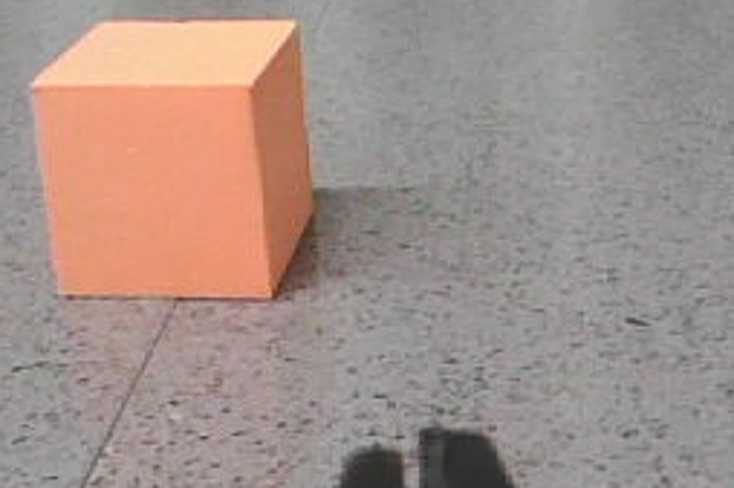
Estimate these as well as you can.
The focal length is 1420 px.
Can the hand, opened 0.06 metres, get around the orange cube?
No
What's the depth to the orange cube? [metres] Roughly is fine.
0.38 metres
